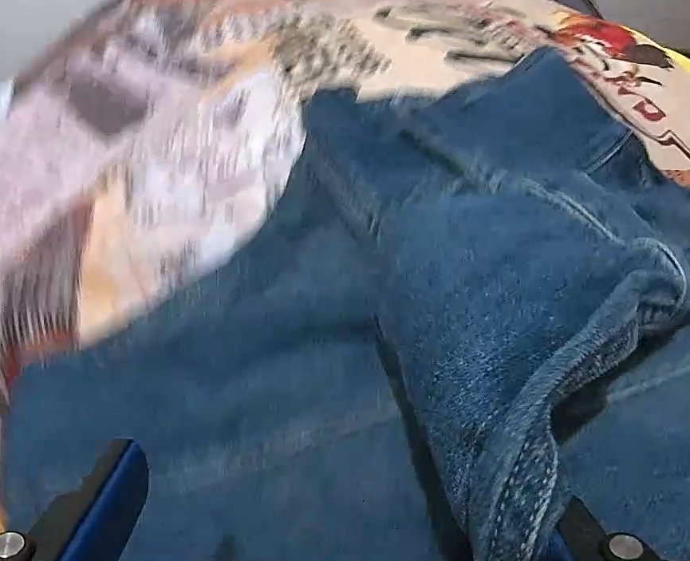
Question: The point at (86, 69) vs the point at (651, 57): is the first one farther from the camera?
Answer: Yes

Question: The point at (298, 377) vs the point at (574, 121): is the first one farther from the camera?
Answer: No

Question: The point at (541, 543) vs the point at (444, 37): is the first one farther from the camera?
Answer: No

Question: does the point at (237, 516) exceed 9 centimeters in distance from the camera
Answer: Yes

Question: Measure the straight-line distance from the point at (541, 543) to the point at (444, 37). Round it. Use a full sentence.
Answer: The distance from the point at (541, 543) to the point at (444, 37) is 36 centimeters.

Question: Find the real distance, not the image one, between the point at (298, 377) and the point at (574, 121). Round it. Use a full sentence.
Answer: From the point at (298, 377) to the point at (574, 121) it is 21 centimeters.

